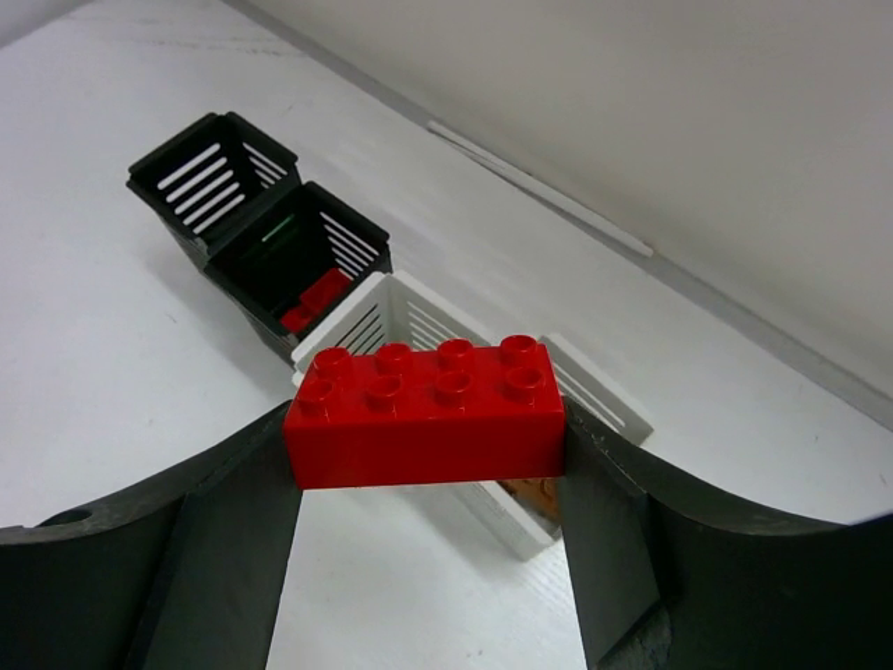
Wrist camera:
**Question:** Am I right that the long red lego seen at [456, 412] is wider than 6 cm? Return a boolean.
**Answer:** false

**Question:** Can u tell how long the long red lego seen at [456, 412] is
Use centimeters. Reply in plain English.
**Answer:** Around 6.4 cm long.

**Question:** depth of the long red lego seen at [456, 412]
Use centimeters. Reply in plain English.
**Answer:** Approximately 12.7 cm.

